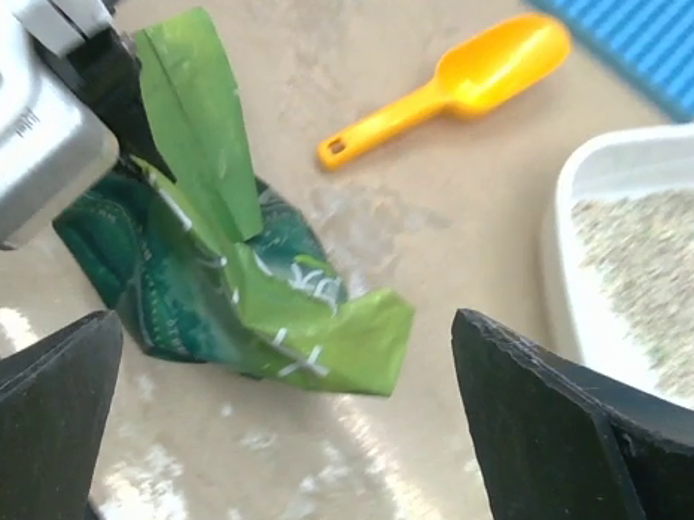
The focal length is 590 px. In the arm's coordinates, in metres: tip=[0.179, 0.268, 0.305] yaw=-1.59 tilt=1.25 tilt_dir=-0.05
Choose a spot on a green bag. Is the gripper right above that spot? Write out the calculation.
Green bag: pixel (213, 270)
Where the gripper would land: (250, 426)
Gap right in the picture ~ -0.024 m
Gap up in the picture ~ 0.057 m
Picture right, in the arm's axes = (cos(yaw), sin(yaw)) = (cos(-1.59), sin(-1.59)) = (-0.019, -1.000)
Picture up, in the arm's axes = (-sin(yaw), cos(yaw)) = (1.000, -0.019)
Move = gap right * picture right + gap up * picture up = -0.024 * (-0.019, -1.000) + 0.057 * (1.000, -0.019) = (0.057, 0.023) m
New position = tip + move = (0.179, 0.268) + (0.057, 0.023) = (0.236, 0.291) m
Distance to move = sqrt(0.057**2 + 0.023**2) = 0.061 m
Lined up (within 0.02 m)? 0.061 >= 0.02, so no
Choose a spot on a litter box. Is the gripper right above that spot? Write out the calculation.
Litter box: pixel (630, 163)
Where the gripper would land: (250, 426)
Gap right in the picture ~ 0.290 m
Gap up in the picture ~ 0.193 m
Picture right, in the arm's axes = (cos(yaw), sin(yaw)) = (cos(-1.59), sin(-1.59)) = (-0.019, -1.000)
Picture up, in the arm's axes = (-sin(yaw), cos(yaw)) = (1.000, -0.019)
Move = gap right * picture right + gap up * picture up = 0.290 * (-0.019, -1.000) + 0.193 * (1.000, -0.019) = (0.187, -0.294) m
New position = tip + move = (0.179, 0.268) + (0.187, -0.294) = (0.366, -0.026) m
Distance to move = sqrt(0.187**2 + (-0.294)**2) = 0.348 m
Lined up (within 0.02 m)? 0.348 >= 0.02, so no
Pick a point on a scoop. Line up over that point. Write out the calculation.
Scoop: pixel (514, 54)
Where the gripper would land: (250, 426)
Gap right in the picture ~ 0.200 m
Gap up in the picture ~ 0.278 m
Picture right, in the arm's axes = (cos(yaw), sin(yaw)) = (cos(-1.59), sin(-1.59)) = (-0.019, -1.000)
Picture up, in the arm's axes = (-sin(yaw), cos(yaw)) = (1.000, -0.019)
Move = gap right * picture right + gap up * picture up = 0.200 * (-0.019, -1.000) + 0.278 * (1.000, -0.019) = (0.274, -0.205) m
New position = tip + move = (0.179, 0.268) + (0.274, -0.205) = (0.453, 0.063) m
Distance to move = sqrt(0.274**2 + (-0.205)**2) = 0.342 m
Already lined up (within 0.02 m)? 0.342 >= 0.02, so no
